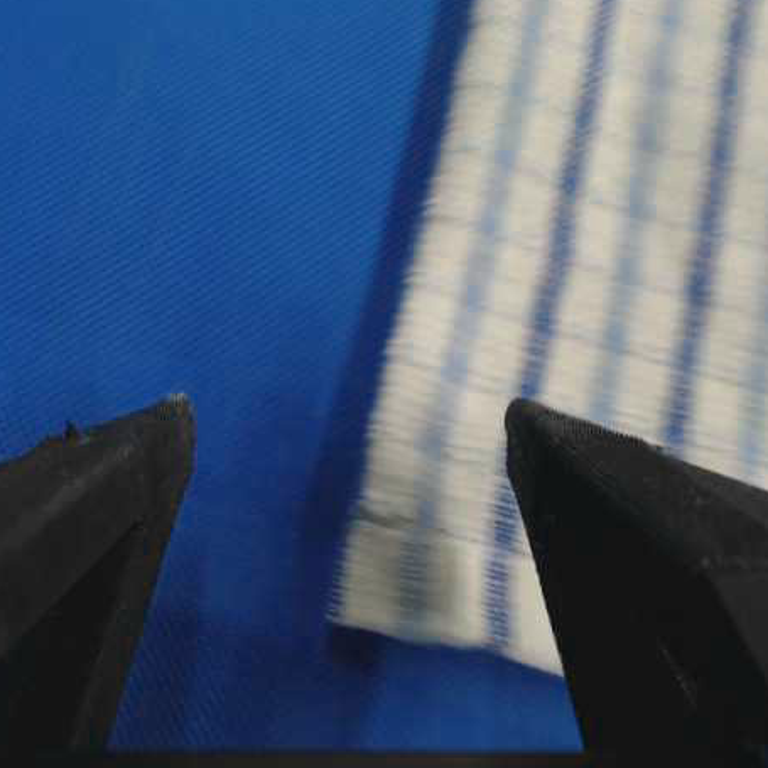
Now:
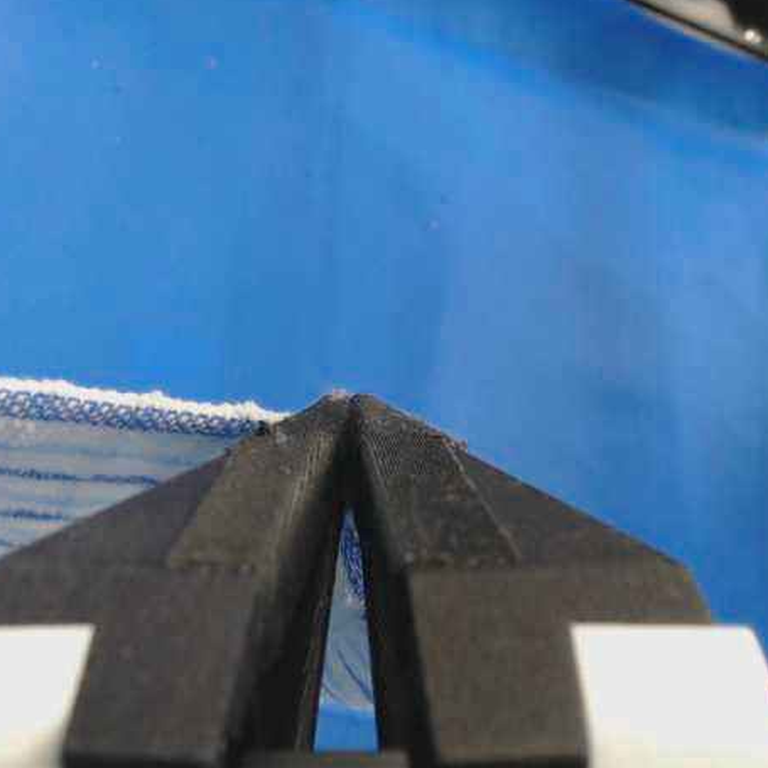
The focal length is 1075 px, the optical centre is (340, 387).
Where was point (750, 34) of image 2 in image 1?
out of view
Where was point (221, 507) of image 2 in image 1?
on the gripper
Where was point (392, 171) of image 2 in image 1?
out of view
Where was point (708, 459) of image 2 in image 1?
out of view
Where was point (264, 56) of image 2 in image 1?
out of view
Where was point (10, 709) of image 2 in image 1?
moved
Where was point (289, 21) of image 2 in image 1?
out of view
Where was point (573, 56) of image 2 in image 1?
out of view
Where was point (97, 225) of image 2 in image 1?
out of view
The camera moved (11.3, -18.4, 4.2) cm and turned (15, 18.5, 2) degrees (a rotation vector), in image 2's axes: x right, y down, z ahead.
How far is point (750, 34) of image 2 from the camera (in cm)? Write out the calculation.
Match in image 1: out of view, so can't triangulate
Estimated depth ≈ 49.7 cm
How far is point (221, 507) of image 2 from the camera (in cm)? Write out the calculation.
Match in image 1: it moves with the camera, so can't triangulate
Estimated depth ≈ 11.0 cm
